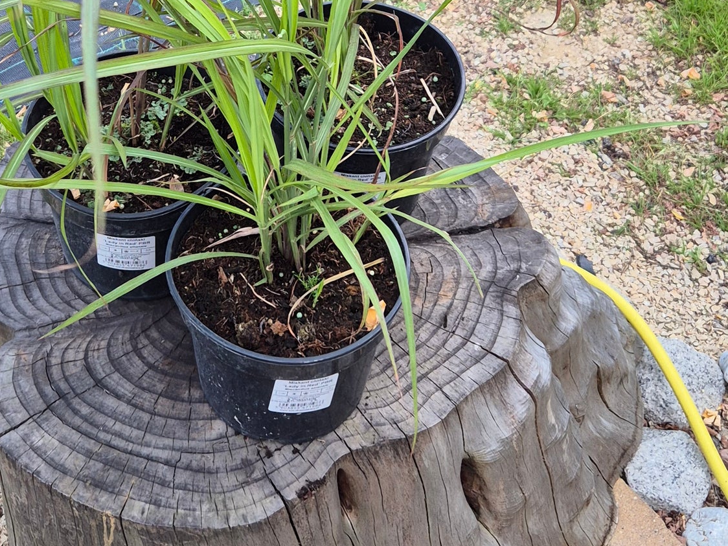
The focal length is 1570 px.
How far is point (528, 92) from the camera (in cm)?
197.7
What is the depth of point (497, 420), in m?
1.265
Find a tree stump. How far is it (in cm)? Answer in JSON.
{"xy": [297, 534], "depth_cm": 119.7}
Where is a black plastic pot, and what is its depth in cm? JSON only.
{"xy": [279, 376], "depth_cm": 109.4}
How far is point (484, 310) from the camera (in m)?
1.297
